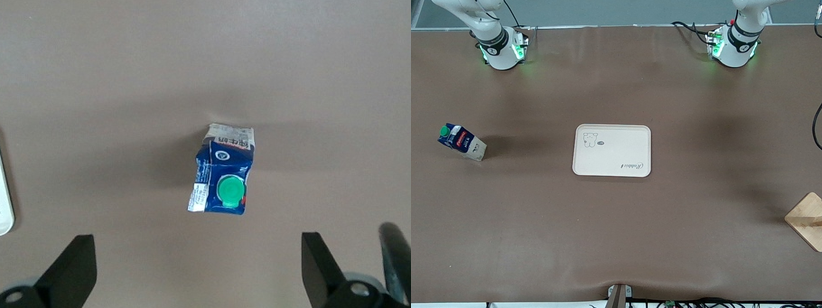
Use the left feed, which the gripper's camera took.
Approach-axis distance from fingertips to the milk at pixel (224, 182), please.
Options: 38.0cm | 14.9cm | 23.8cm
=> 23.8cm
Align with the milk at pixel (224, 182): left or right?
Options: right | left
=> right
